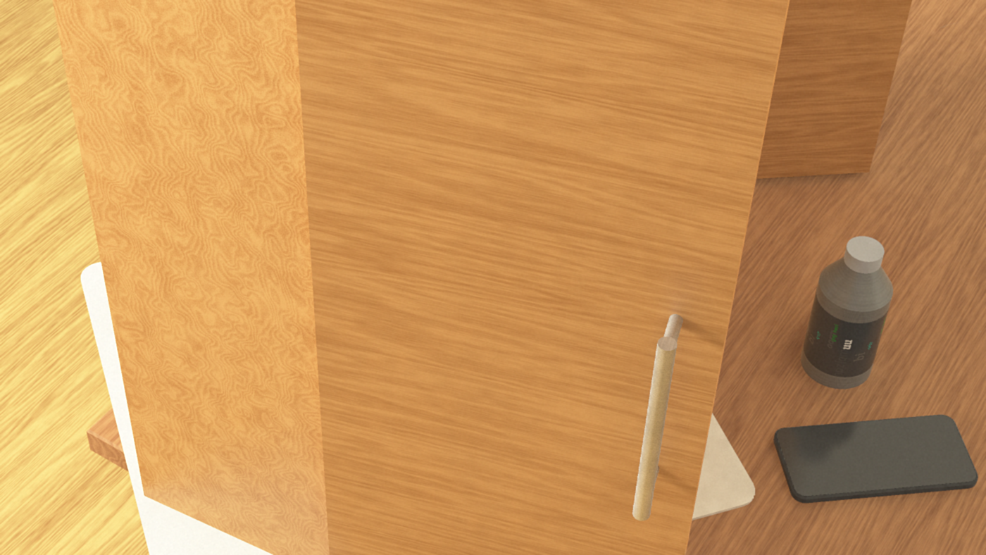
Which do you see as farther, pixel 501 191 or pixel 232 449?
pixel 232 449

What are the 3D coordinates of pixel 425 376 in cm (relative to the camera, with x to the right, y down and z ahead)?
(-4.2, 6.2, 104.7)

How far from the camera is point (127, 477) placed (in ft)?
7.799

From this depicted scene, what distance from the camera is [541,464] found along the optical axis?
107.3cm

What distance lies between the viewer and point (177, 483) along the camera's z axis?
1.270 meters

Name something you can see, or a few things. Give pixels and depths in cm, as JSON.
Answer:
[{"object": "phone", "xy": [874, 458], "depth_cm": 135.0}]

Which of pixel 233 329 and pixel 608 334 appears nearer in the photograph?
pixel 608 334

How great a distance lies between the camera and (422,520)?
45.30 inches

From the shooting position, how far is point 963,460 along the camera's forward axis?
1.351 meters

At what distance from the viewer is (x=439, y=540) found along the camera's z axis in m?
1.161

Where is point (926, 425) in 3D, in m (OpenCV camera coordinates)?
(0.358, 0.122, 1.377)

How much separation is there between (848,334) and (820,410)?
72 millimetres

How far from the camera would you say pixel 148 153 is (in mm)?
1028

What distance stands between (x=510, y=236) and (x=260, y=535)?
0.427 metres

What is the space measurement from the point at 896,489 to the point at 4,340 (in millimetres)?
1632

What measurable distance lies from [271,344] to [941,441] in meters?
0.586

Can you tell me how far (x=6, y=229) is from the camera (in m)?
2.734

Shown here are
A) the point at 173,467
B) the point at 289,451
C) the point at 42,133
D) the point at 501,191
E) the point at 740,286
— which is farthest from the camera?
the point at 42,133
